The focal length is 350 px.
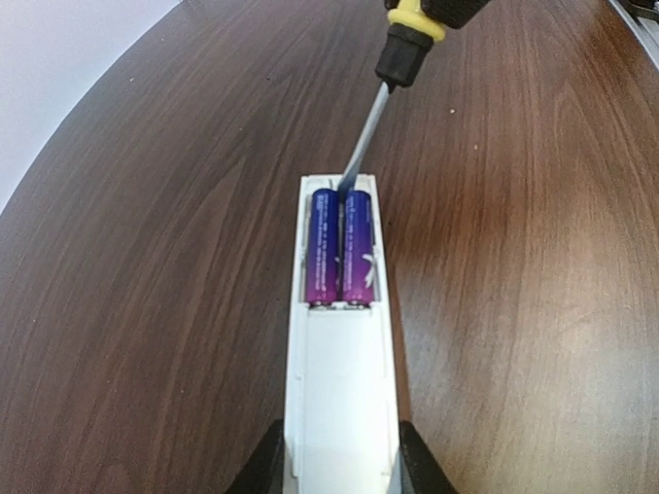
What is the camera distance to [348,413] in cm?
8.2

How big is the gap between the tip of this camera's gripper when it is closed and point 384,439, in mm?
20

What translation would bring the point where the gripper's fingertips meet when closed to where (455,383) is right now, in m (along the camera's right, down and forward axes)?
(0.039, -0.009, 0.016)

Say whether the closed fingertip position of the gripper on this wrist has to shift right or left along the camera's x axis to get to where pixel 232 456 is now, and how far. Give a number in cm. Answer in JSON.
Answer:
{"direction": "left", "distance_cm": 4.2}

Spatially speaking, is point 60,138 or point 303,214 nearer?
point 303,214

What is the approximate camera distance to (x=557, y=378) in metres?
0.099

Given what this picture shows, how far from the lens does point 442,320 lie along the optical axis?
122 millimetres

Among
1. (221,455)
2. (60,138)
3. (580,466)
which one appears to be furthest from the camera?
(60,138)

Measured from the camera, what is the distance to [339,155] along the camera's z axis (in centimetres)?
17.4

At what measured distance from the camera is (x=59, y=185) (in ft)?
0.900

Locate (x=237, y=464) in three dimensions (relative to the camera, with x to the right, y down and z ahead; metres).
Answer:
(-0.039, 0.080, 0.114)

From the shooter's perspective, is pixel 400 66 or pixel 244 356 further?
pixel 244 356

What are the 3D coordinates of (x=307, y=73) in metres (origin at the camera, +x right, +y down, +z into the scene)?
(-0.022, -0.131, 0.224)

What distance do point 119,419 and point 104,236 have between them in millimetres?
128

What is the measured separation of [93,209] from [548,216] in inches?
11.76

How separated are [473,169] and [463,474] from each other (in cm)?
12.7

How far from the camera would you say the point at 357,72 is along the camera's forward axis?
209 millimetres

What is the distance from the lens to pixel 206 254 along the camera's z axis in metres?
0.166

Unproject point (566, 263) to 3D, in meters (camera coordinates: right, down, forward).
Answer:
(0.090, 0.003, 0.117)

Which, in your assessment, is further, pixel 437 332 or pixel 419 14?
pixel 437 332

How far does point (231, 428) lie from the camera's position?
0.398ft

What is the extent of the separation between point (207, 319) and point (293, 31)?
267 millimetres

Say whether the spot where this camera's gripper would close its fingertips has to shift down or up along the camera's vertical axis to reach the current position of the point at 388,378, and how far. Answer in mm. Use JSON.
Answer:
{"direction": "up", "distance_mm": 21}

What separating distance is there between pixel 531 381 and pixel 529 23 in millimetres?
260

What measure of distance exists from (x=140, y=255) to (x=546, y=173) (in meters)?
0.220

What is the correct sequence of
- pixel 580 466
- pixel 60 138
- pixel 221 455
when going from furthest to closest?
pixel 60 138, pixel 221 455, pixel 580 466

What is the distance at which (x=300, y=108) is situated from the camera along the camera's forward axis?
20.4 cm
